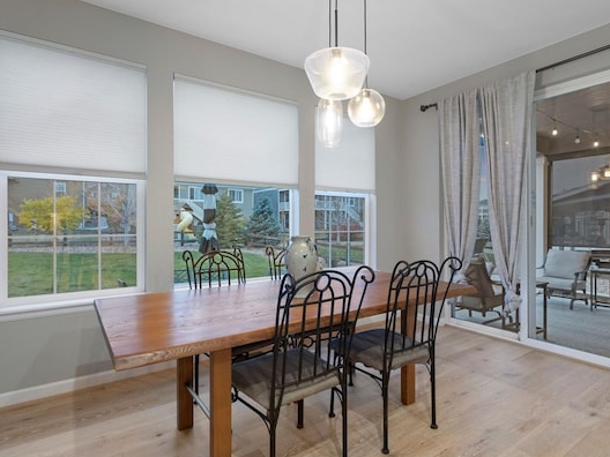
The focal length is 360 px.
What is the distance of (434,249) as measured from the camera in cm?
427

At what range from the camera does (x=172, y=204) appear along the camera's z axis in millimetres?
3110

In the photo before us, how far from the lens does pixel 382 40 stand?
3194 mm

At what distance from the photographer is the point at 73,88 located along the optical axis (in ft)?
8.96

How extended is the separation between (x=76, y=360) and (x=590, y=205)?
4.48 metres

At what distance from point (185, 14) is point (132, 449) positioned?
3031 mm

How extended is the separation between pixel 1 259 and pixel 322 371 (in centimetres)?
234

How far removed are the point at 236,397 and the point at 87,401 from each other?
4.61ft

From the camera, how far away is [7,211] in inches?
102

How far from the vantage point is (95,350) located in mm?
2797

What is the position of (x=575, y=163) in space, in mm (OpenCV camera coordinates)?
(2553, -615, 3210)

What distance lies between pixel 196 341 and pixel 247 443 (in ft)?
3.26

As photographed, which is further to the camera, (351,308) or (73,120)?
(73,120)

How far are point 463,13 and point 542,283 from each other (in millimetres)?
2614

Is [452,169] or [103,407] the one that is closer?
[103,407]

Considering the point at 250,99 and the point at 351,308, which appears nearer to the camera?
the point at 351,308

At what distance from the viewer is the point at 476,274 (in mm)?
3869

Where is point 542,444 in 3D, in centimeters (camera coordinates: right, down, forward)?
(131, 119, 188)

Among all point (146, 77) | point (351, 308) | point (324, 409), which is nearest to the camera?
point (351, 308)

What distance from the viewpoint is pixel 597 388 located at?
250 cm

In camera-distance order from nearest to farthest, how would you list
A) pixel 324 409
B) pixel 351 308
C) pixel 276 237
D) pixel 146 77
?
pixel 351 308 → pixel 324 409 → pixel 146 77 → pixel 276 237

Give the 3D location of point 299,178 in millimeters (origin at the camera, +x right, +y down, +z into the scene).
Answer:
(-46, -532, 3776)

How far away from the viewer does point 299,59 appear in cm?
360
